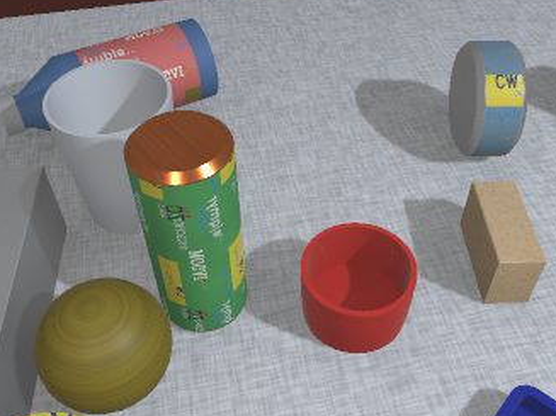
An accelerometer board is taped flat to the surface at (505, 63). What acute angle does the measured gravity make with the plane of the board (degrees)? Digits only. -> 73
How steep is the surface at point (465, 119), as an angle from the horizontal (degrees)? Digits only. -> 90
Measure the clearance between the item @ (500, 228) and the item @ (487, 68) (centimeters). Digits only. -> 4.3
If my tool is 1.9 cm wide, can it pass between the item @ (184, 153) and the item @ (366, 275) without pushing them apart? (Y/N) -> Y
